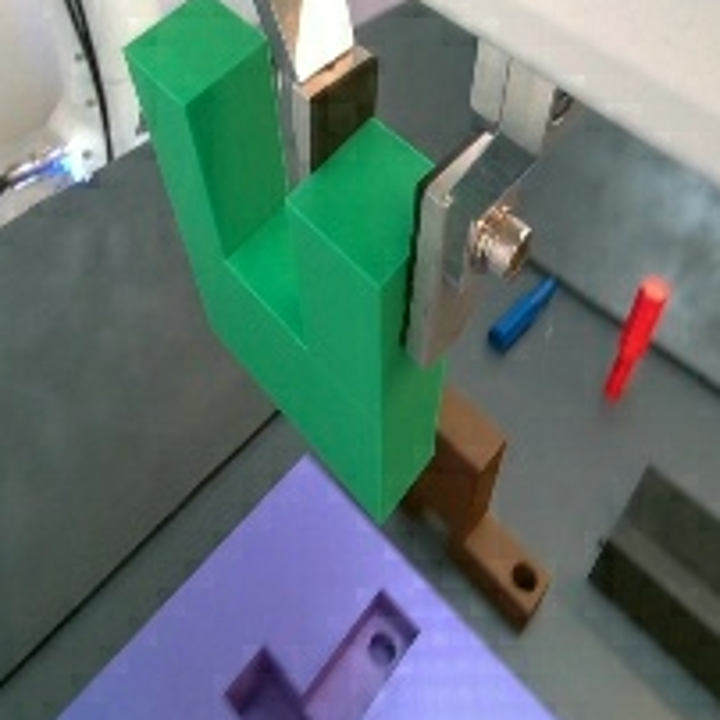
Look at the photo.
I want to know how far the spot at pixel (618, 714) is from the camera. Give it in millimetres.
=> Roughly 387mm from the viewpoint.
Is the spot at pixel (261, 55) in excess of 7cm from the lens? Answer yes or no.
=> Yes
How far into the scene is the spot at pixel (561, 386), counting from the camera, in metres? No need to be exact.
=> Close to 0.56m.
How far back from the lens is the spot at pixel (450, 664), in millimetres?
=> The depth is 348mm.
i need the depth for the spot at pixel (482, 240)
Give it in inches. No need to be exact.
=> Estimated at 4in.
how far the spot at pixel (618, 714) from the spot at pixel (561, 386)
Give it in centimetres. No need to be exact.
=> Somewhere around 24cm.
